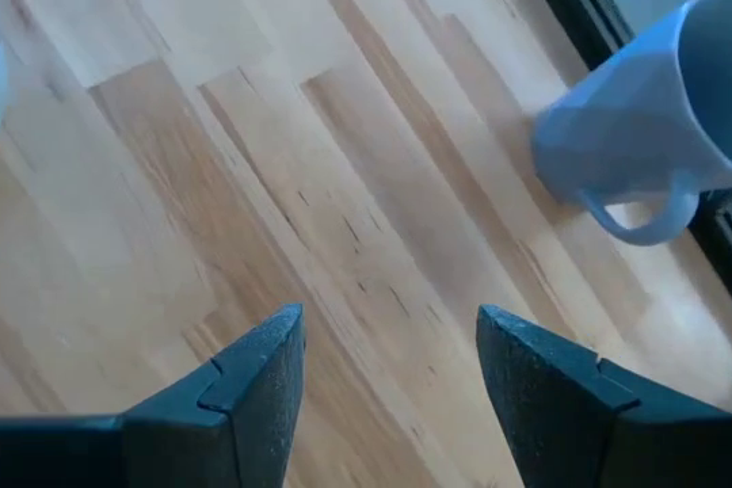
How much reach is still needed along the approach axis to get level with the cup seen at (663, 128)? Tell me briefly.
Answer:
Approx. 0.096 m.
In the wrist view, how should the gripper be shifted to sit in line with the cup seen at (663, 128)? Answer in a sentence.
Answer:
It needs 0.121 m right and 0.037 m up.
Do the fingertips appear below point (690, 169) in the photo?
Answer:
Yes.
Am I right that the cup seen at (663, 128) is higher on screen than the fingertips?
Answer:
Yes.
